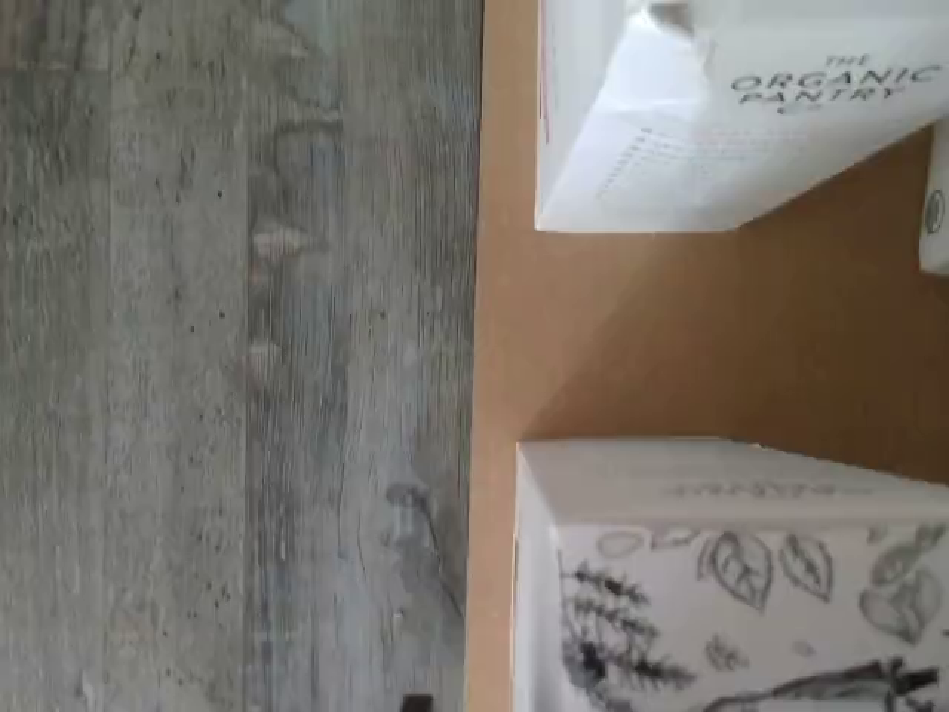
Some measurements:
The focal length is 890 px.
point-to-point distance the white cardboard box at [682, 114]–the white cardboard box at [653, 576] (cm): 7.8
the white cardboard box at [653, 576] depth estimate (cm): 11.1
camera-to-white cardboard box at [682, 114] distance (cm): 14.8
